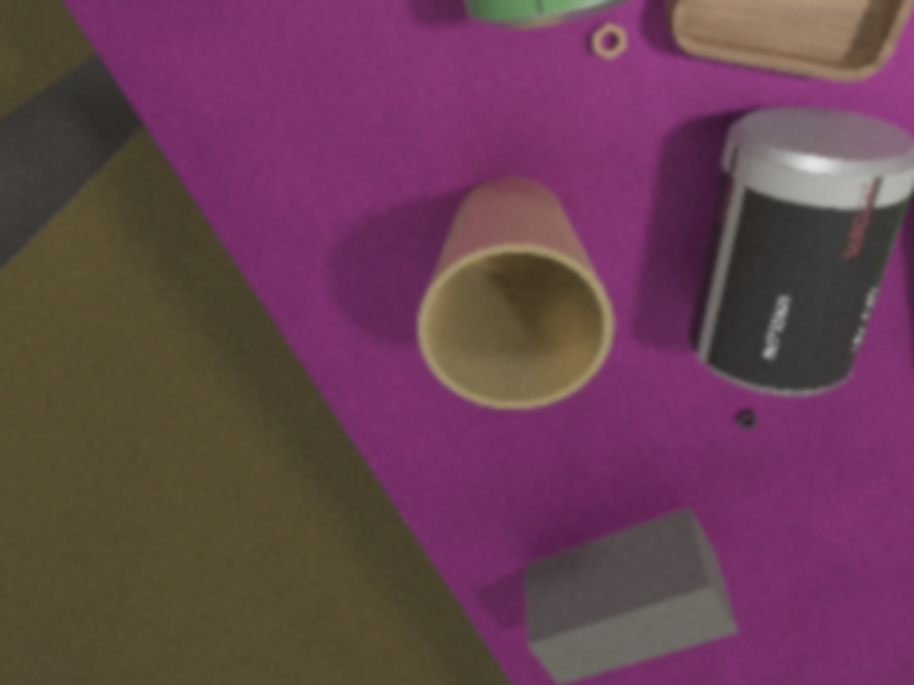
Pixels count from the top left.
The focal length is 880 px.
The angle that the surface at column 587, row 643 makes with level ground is 1 deg.
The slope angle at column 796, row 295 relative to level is 13 deg.
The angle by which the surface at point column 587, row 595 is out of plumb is 0 deg.
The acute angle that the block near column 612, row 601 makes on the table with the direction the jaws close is 31 deg.
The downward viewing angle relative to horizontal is 57 deg.
